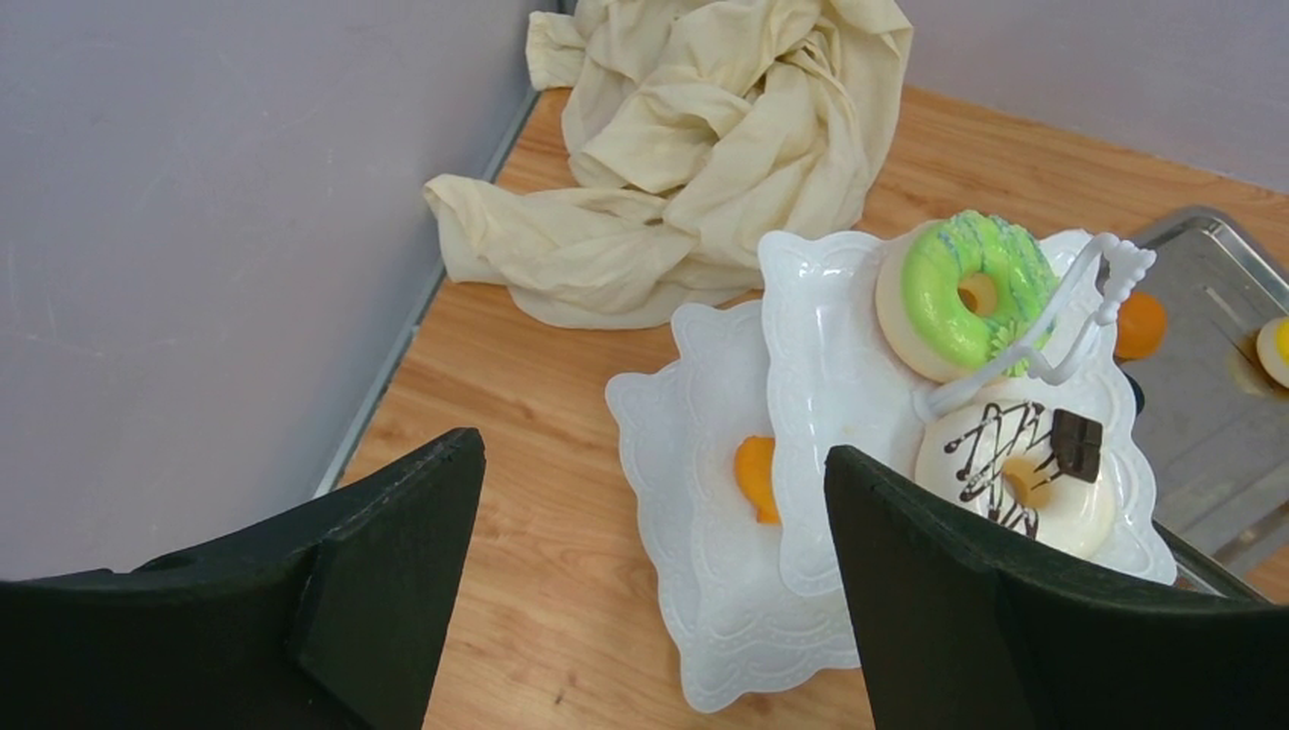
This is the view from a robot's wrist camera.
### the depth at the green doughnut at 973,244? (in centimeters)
Close to 24.7 centimeters.

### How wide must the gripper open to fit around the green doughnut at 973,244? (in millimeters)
I'd say 59 millimeters.

